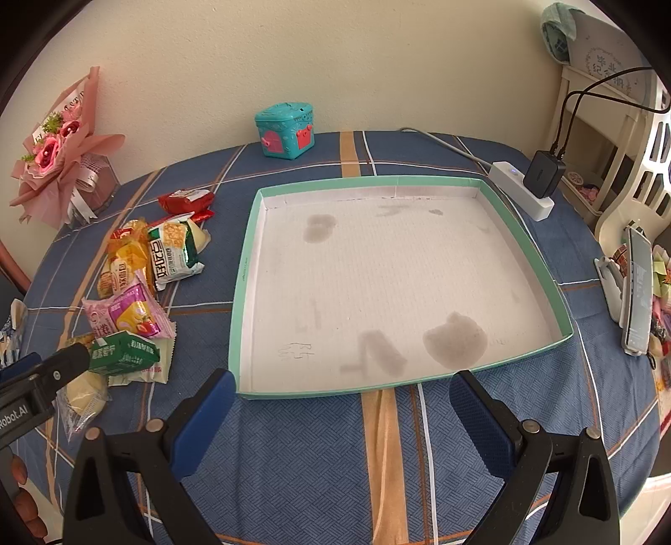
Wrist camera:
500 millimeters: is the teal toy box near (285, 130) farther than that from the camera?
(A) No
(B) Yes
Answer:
(A) No
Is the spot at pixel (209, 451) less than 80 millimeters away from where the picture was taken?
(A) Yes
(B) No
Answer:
(B) No
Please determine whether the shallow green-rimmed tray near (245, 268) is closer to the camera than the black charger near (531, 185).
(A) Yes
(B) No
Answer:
(A) Yes
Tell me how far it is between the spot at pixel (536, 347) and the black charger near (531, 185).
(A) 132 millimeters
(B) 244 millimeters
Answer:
(B) 244 millimeters
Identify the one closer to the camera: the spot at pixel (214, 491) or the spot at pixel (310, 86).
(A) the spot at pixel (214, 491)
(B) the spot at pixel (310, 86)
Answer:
(A) the spot at pixel (214, 491)
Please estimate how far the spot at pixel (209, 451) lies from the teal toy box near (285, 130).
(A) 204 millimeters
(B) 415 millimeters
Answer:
(B) 415 millimeters
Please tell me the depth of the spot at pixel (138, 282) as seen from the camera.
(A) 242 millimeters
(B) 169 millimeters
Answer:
(B) 169 millimeters
